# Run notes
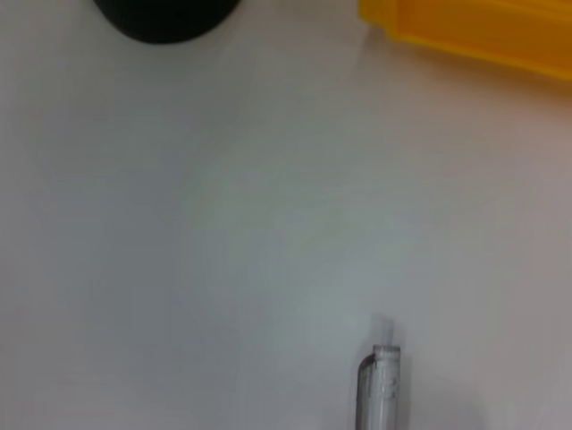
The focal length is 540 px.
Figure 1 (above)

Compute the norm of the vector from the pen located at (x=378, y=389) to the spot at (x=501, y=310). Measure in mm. 58
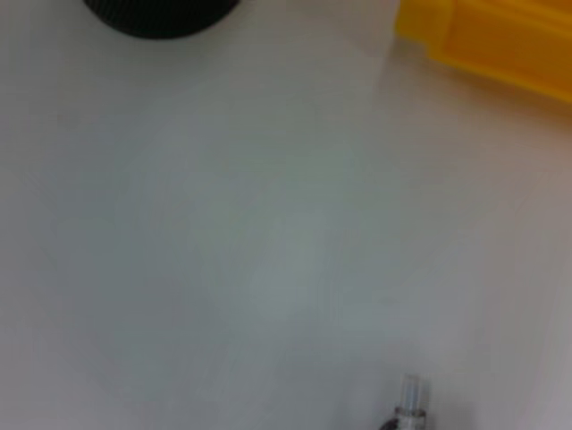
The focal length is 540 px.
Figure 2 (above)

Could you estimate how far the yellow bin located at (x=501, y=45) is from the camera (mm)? 171
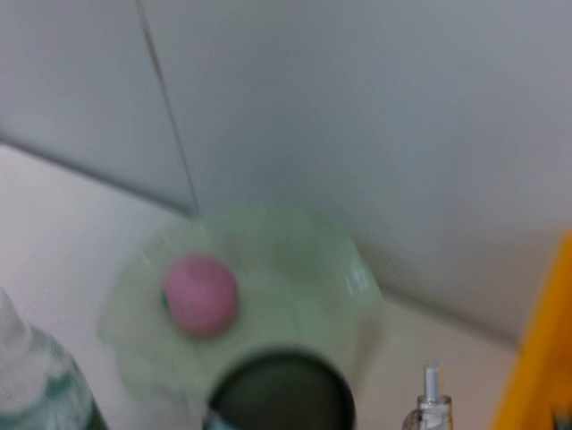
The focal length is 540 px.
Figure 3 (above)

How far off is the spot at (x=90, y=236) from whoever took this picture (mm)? 588
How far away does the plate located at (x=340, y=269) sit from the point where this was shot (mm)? 458
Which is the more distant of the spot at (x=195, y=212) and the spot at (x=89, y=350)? spot at (x=195, y=212)
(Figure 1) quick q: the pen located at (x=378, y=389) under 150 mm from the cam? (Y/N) N
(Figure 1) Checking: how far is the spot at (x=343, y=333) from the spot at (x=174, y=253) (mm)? 81
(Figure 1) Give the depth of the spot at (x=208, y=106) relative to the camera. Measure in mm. 253
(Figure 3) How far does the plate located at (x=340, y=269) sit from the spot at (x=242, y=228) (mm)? 108
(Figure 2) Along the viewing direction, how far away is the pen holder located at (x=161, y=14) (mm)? 202
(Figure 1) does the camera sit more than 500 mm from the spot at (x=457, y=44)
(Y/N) N
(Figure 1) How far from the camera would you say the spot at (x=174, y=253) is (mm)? 239
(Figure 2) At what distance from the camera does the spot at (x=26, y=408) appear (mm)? 200
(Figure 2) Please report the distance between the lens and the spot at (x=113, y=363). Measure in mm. 201
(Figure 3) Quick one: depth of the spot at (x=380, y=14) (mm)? 341
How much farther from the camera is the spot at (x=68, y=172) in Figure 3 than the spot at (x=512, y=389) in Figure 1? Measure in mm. 482
